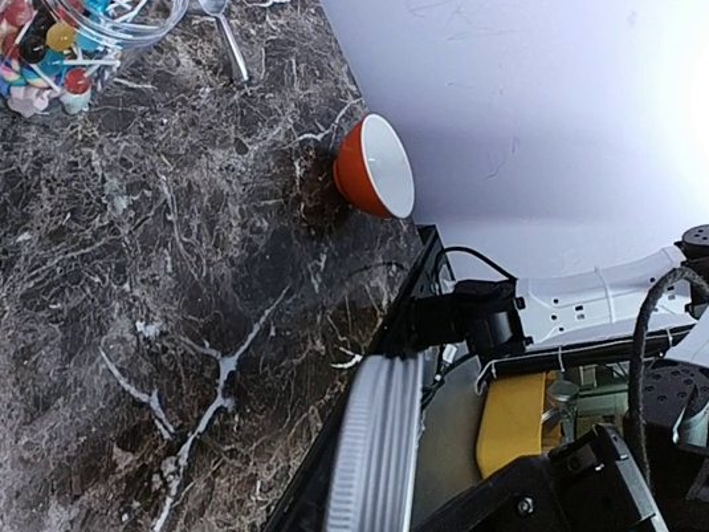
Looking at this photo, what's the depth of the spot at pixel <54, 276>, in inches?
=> About 8.2 inches from the camera.
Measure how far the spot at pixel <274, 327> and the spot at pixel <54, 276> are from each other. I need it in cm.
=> About 18.4 centimeters apart.
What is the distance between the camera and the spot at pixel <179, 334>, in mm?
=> Around 276 millimeters.
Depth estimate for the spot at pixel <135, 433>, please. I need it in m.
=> That's 0.231 meters.
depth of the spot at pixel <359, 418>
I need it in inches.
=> 2.7 inches or so.
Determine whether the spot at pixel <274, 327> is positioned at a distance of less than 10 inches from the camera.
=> no
